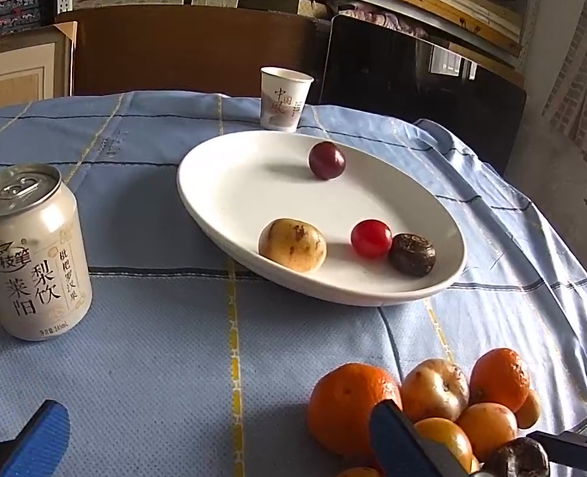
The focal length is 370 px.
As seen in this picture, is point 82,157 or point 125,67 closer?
point 82,157

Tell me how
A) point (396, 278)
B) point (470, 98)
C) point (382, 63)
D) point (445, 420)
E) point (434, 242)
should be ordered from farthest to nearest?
point (470, 98), point (382, 63), point (434, 242), point (396, 278), point (445, 420)

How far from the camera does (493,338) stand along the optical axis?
27.6cm

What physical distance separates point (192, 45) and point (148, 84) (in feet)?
0.669

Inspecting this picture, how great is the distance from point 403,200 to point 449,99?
120.7 cm

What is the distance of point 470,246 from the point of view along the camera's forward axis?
1.272ft

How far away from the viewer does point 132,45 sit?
3.448 ft

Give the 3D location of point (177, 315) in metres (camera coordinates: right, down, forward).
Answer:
(-0.071, 0.047, 0.216)

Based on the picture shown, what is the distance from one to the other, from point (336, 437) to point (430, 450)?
84 mm

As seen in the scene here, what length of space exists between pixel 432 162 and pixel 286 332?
1.526ft

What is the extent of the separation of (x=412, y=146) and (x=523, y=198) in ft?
0.699

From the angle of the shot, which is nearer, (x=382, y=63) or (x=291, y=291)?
(x=291, y=291)

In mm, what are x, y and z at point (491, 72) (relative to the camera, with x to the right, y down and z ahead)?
(869, -726, 1297)

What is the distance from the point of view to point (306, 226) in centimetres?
23.0

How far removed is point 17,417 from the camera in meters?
0.132

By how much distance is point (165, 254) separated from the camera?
0.258 meters

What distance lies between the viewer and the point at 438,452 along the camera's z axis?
0.079 m

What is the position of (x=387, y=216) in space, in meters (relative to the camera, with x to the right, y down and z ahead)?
(0.096, -0.025, 0.372)

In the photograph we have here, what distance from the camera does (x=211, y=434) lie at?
0.161 m

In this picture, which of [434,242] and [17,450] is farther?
[434,242]

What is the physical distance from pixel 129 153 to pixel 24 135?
0.564 ft

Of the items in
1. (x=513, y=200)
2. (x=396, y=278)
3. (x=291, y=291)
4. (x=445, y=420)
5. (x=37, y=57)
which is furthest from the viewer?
(x=37, y=57)

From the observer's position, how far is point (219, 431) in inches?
6.44
